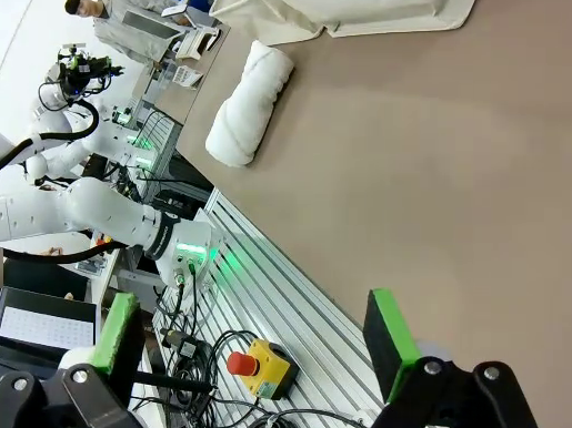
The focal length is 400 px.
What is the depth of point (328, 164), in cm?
50.0
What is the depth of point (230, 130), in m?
0.640
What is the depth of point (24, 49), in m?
4.344
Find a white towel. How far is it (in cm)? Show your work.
Location: (243, 116)
Opposite edges: (223, 162), (274, 48)
Size in pixels = √((274 - 223)² + (162 - 48)²) = 125 px
Actual size ≈ 20.7 cm
Depth = focal length · actual size / size in pixels = 400 · 20.7 / 125 = 66.2 cm
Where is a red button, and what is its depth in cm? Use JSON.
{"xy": [241, 364], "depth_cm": 60.0}
